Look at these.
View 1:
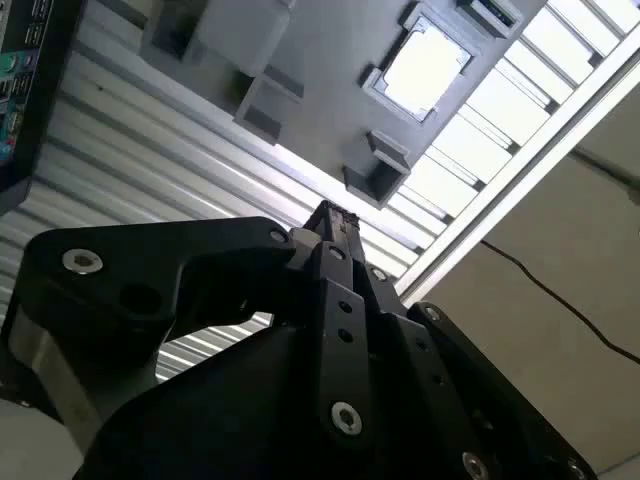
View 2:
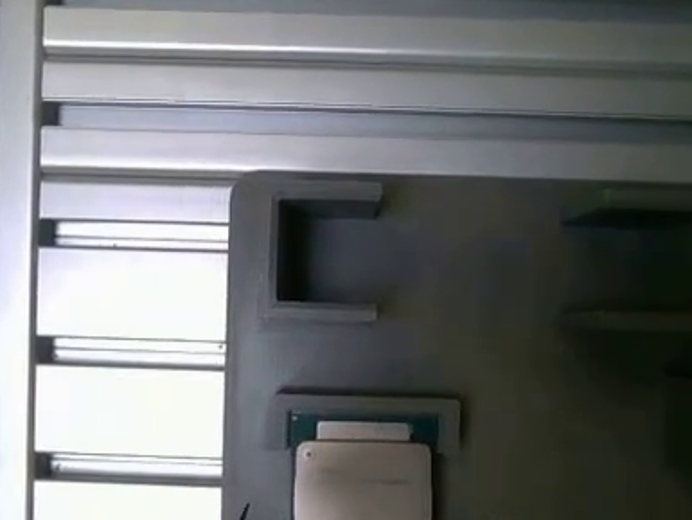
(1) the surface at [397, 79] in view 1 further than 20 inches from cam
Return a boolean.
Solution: false
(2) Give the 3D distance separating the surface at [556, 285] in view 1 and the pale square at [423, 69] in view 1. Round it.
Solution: 56 inches
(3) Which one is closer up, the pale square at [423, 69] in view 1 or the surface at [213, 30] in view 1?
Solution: the surface at [213, 30] in view 1
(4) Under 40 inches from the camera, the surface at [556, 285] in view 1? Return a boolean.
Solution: false
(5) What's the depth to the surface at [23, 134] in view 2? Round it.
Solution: 9 inches
